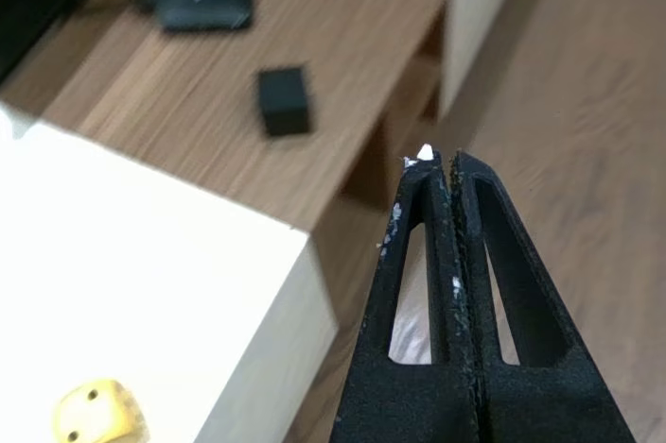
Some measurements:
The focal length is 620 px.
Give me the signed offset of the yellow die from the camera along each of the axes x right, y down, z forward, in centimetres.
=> [-20.6, 15.5, 43.9]
